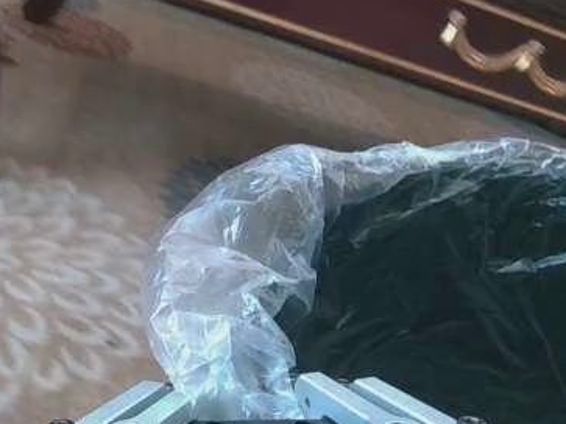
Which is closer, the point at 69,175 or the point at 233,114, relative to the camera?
the point at 69,175

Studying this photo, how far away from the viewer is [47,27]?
4.295 ft

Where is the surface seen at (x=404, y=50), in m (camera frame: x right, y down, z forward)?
(0.142, -0.191, 0.753)

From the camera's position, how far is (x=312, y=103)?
1541 millimetres

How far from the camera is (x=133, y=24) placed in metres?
1.552

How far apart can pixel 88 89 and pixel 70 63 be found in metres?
0.119

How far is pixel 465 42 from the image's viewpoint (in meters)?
0.758

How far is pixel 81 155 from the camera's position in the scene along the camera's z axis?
3.004 ft

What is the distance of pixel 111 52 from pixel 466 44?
2.750 ft

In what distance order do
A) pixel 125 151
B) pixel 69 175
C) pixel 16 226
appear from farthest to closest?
pixel 125 151 → pixel 69 175 → pixel 16 226

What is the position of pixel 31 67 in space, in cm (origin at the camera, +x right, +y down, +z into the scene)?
(-46.7, -27.0, 110.5)

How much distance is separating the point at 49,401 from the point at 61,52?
885 millimetres

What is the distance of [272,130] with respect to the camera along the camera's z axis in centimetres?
129.1

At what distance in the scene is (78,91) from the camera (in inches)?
43.21

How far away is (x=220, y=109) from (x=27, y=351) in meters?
0.806

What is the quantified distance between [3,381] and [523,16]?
0.687 m

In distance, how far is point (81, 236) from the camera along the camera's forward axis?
0.751 metres

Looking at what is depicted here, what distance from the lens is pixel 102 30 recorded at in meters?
1.428

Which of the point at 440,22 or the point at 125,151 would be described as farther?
the point at 125,151

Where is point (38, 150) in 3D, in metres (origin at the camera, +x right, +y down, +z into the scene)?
(-0.362, -0.091, 0.876)

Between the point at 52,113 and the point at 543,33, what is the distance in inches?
28.54

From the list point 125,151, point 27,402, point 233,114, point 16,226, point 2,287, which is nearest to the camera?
point 27,402
